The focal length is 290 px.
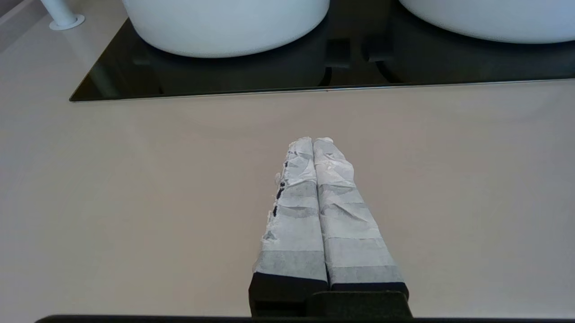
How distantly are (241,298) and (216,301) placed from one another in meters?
0.02

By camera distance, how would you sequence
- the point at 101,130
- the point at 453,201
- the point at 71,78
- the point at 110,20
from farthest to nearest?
the point at 110,20 > the point at 71,78 > the point at 101,130 > the point at 453,201

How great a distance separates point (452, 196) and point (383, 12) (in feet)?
1.19

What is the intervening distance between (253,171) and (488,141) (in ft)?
0.80

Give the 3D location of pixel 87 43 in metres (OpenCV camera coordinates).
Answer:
(-0.334, -0.204, 0.481)

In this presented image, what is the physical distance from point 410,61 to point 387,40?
0.06 metres

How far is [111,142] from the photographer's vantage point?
328mm

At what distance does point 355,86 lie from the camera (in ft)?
1.20

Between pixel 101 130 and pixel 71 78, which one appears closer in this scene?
pixel 101 130

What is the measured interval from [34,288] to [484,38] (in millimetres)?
582

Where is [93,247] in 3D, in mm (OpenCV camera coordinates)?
(-168, 70, 249)

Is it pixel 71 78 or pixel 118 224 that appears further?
pixel 71 78

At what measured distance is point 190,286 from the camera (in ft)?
0.73

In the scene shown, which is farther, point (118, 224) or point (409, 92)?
point (409, 92)

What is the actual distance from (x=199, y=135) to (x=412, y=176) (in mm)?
228

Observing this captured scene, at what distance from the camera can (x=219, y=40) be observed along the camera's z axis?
1.279 ft

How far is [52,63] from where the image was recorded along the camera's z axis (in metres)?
0.45

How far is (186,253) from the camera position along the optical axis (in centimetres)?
24.0

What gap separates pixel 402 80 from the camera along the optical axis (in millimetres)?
370

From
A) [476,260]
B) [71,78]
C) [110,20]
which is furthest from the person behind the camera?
[110,20]

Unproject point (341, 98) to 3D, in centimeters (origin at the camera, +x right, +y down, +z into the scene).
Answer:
(6.5, -8.1, 35.4)

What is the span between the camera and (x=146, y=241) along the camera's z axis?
250mm

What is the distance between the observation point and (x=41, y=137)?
13.42 inches
